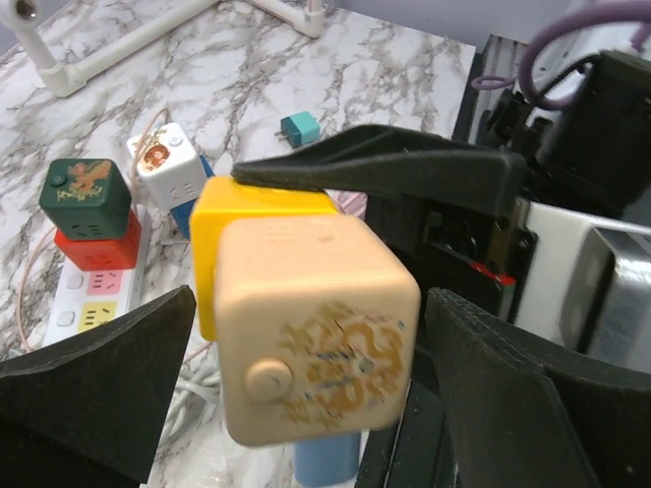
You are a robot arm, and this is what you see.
The width of the beige cube plug at (317,304) is 53 millimeters.
